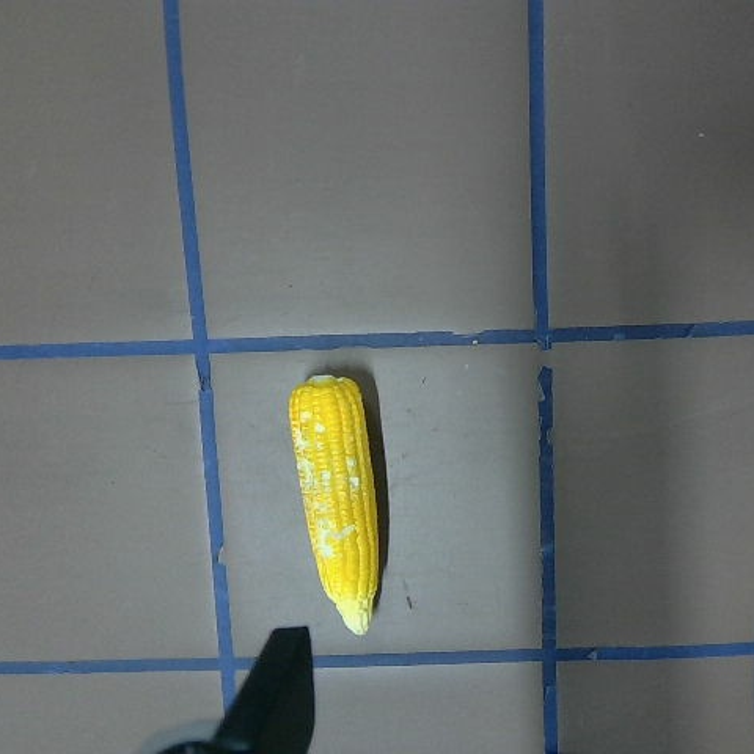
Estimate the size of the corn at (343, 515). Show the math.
Real size ≈ 18.6 cm
Edge pixels: (320, 375), (363, 634)
Apparent size = √((363 − 320)² + (634 − 375)²) = 263 px
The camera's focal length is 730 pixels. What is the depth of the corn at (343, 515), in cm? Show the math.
Depth = focal length × real size / apparent size = 730 × 18.6 / 263 = 51.6 cm
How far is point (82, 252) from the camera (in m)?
0.502
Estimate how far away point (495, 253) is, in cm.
50.1
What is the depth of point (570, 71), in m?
0.483
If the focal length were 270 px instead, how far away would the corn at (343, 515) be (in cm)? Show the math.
Depth = focal length × real size / apparent size = 270 × 18.6 / 263 = 19.1 cm
